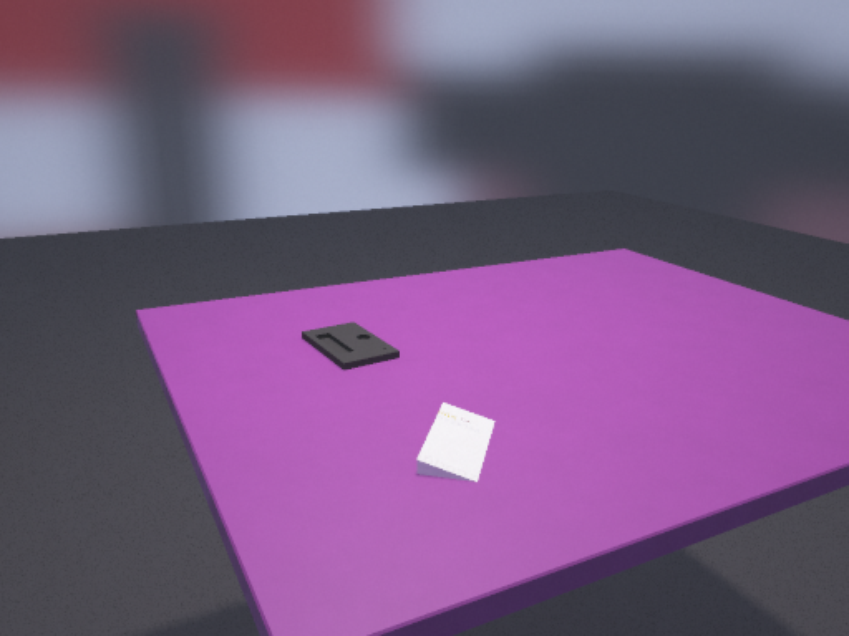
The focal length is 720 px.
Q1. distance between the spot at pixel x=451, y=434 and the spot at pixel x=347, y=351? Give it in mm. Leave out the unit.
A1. 286

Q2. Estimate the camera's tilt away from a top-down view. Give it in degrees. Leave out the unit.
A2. 71

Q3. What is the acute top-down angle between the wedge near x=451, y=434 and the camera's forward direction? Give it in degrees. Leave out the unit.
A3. 13

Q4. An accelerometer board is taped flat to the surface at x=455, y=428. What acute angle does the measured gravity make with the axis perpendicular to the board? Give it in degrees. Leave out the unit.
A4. 15

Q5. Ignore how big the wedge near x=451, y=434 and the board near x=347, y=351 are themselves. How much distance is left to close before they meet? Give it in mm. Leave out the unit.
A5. 176

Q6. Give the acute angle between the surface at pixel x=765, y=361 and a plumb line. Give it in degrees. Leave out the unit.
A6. 90

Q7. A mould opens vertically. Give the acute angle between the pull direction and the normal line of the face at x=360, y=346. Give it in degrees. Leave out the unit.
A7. 2

